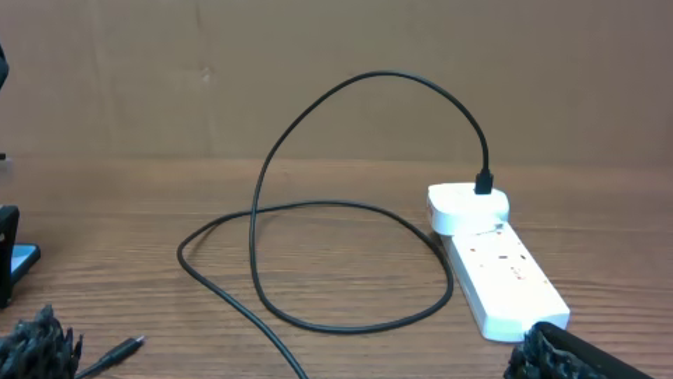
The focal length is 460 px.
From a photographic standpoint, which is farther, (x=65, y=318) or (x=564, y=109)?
(x=564, y=109)

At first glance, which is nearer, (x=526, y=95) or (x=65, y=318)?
(x=65, y=318)

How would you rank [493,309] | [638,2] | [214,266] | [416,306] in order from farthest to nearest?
[638,2] → [214,266] → [416,306] → [493,309]

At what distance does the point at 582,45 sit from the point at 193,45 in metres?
0.47

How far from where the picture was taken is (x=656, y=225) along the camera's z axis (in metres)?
0.48

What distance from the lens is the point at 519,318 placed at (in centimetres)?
33.5

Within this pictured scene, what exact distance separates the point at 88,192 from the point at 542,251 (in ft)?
1.66

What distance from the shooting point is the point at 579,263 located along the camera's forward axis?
426mm

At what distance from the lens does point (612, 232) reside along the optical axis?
18.58 inches

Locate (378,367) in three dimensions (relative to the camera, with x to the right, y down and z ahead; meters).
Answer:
(0.028, 0.122, 0.317)

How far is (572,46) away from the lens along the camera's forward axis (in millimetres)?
555

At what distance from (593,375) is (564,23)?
1.847 feet

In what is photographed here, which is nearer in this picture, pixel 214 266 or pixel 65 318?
pixel 65 318

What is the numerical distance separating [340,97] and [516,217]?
257mm

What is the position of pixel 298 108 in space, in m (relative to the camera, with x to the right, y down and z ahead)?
(-0.051, -0.108, 0.598)

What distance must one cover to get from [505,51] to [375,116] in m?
0.17

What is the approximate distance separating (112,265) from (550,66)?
21.31 inches

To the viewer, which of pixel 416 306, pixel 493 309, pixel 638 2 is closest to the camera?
pixel 493 309

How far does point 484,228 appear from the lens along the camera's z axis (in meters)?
0.41

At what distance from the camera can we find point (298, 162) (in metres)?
0.61

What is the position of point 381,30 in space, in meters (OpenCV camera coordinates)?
(0.053, -0.194, 0.551)

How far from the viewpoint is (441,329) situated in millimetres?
350

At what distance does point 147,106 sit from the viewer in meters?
0.60
